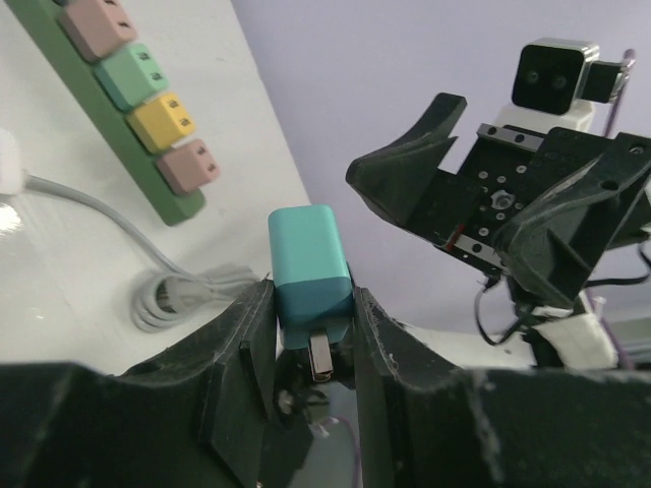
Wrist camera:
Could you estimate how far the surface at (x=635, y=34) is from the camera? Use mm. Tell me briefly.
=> Estimated at 611 millimetres.
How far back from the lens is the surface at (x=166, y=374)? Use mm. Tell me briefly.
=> 67 millimetres from the camera.
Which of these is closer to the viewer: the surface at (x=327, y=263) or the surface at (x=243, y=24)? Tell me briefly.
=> Should be the surface at (x=327, y=263).
